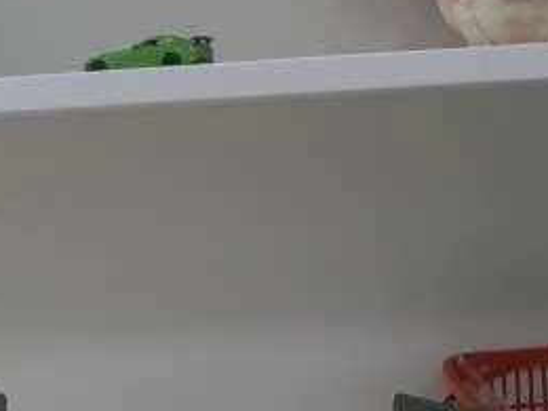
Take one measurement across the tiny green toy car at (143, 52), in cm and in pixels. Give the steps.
Actual size ≈ 7.0 cm
Edge pixels: (99, 55), (210, 48)
Size in the image = √((210 - 99)² + (55 - 48)²) = 111 px
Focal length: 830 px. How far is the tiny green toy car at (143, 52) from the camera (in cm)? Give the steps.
Distance from the camera = focal length · actual size / size in the image = 830 · 7.0 / 111 = 52.3 cm
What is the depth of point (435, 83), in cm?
42.4
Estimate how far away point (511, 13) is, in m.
0.445
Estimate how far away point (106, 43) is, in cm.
65.8
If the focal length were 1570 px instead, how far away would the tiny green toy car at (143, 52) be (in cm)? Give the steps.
Distance from the camera = focal length · actual size / size in the image = 1570 · 7.0 / 111 = 99.0 cm
